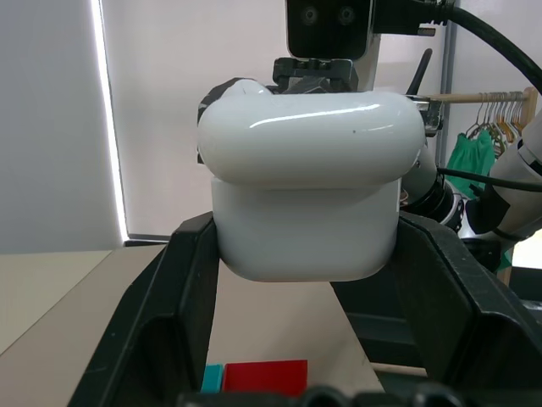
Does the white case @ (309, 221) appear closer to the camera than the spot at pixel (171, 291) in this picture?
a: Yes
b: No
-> b
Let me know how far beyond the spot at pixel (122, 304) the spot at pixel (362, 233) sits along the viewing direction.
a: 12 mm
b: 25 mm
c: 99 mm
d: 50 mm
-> b
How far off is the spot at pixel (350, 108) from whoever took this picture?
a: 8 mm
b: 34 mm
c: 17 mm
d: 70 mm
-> d
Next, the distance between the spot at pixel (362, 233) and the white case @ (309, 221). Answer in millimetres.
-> 14 mm.
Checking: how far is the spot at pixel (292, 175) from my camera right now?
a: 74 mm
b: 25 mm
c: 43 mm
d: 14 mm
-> a
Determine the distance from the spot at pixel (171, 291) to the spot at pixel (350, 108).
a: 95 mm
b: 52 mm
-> b
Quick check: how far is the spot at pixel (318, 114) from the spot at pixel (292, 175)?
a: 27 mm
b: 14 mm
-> b
